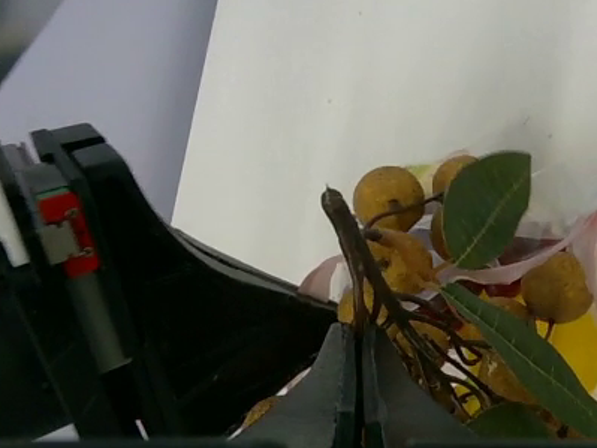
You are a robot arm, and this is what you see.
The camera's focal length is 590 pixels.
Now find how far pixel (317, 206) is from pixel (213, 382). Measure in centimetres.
40.1 cm

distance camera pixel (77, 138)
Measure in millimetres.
171 mm

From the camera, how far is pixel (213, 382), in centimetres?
18.9 cm

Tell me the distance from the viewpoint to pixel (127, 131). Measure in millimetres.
772 mm

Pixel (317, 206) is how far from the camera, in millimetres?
581 mm

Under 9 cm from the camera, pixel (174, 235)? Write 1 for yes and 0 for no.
0

